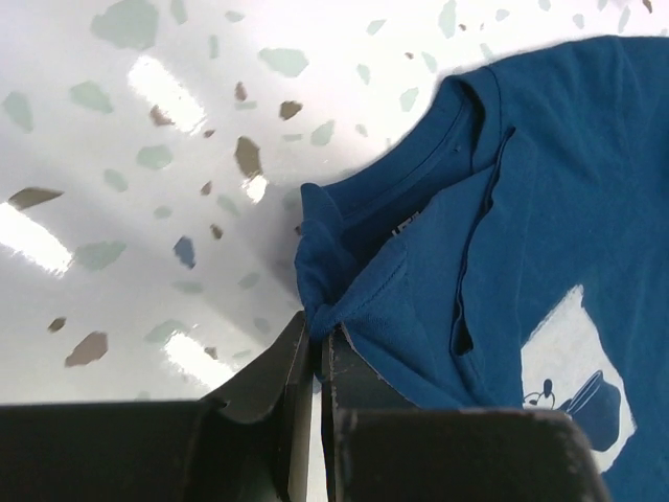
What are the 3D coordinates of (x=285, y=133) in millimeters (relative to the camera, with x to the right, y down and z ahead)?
(-29, -62, 210)

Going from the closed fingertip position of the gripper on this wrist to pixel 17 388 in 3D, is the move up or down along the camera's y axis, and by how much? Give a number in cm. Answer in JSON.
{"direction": "down", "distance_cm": 3.5}

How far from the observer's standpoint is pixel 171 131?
7.44 inches

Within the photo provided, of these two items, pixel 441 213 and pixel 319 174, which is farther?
pixel 441 213

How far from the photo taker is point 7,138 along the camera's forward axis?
0.166 m

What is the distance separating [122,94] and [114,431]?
188mm

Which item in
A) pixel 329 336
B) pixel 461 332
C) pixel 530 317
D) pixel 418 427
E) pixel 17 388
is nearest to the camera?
pixel 418 427

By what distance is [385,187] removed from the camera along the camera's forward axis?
23.5cm

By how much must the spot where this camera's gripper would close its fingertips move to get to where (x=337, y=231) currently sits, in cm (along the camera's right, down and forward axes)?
(0.6, -3.7, 7.1)

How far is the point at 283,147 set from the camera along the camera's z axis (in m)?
0.210

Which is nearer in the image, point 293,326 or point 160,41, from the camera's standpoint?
point 293,326

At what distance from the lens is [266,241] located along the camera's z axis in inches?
8.42

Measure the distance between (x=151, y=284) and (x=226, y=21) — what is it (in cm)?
13.0

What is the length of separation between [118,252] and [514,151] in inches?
9.42

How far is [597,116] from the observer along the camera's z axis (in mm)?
289

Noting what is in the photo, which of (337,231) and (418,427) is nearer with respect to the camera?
(418,427)

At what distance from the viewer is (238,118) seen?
0.655 feet

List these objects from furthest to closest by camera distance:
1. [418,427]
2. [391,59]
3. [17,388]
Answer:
[391,59] → [17,388] → [418,427]

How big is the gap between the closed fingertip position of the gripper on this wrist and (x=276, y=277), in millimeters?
77

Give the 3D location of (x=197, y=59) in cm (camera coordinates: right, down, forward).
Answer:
(-6.7, -9.1, 18.9)

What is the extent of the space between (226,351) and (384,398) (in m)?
0.157

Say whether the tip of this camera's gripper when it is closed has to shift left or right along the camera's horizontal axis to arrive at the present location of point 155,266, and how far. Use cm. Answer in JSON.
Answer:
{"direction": "left", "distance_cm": 8.1}

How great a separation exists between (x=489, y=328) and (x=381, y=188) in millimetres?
122

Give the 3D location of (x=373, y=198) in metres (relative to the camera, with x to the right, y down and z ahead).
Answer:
(0.018, -0.032, 0.233)

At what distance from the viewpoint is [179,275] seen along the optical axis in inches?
7.87

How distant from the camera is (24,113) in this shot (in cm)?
16.7
